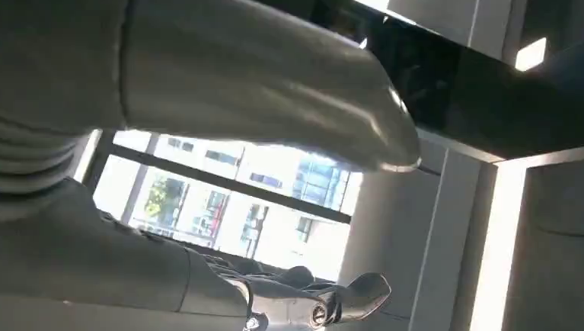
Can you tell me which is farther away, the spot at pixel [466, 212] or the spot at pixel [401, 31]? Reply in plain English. Of the spot at pixel [466, 212] and the spot at pixel [401, 31], the one farther from the camera is the spot at pixel [466, 212].
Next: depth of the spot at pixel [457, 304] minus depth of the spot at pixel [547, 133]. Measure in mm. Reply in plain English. The difference in camera distance, the spot at pixel [457, 304] minus the spot at pixel [547, 133], is 2138 millimetres.
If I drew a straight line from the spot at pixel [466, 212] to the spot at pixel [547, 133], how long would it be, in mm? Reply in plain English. The spot at pixel [466, 212] and the spot at pixel [547, 133] sit about 2588 millimetres from each other.
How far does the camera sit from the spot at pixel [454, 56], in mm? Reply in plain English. From where the picture was taken, the spot at pixel [454, 56] is about 474 millimetres away.
